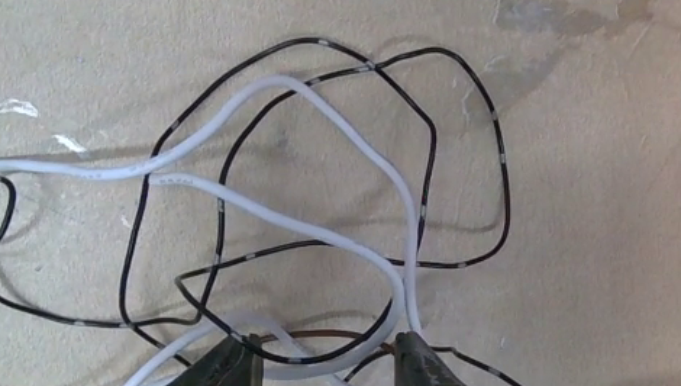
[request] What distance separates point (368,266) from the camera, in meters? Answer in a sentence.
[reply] Looking through the camera, point (368,266) is about 0.180 m away.
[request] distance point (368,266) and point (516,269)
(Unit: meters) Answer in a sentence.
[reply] The segment joining point (368,266) and point (516,269) has a length of 0.046 m.
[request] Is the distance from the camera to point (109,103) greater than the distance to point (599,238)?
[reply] no
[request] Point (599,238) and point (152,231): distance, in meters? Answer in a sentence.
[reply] The real-world distance between point (599,238) and point (152,231) is approximately 0.133 m.
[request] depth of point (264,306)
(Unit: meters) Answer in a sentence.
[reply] The camera's distance to point (264,306) comes out to 0.176 m.
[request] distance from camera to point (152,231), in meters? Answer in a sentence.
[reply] The photo places point (152,231) at a depth of 0.169 m.
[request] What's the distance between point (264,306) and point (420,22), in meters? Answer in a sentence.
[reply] The segment joining point (264,306) and point (420,22) has a length of 0.090 m.
